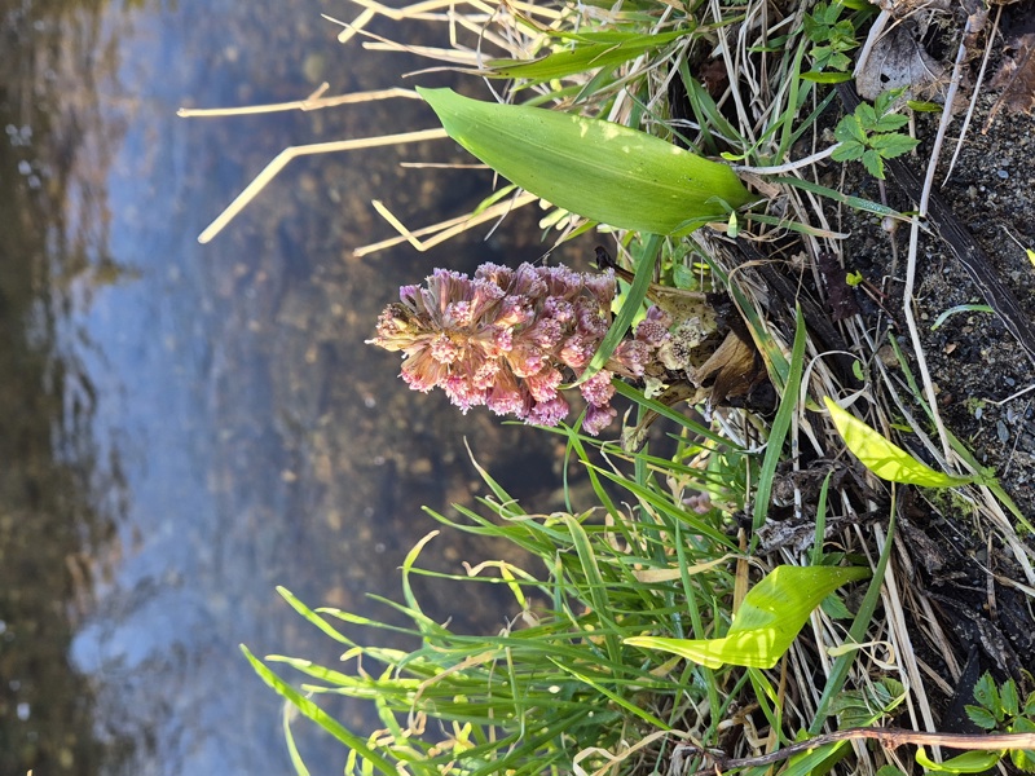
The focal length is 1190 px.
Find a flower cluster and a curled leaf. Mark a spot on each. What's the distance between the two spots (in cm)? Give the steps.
Flower cluster: pixel (515, 339), depth ≈ 45.6 cm
Curled leaf: pixel (762, 617), depth ≈ 44.7 cm
Offset in the image plane ≈ 14.0 cm
Depth offset = 45.6 − 44.7 = 0.9 cm
Straight-line distance = √(offset in the image plane² + depth offset²) = √(14.0² + 0.9²) = 14.0 cm
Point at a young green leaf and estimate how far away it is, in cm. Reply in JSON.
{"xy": [591, 166], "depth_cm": 46.1}
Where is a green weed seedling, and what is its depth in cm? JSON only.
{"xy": [873, 135], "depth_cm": 44.7}
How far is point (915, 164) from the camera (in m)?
0.451
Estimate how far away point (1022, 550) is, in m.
0.451
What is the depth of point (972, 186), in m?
0.448
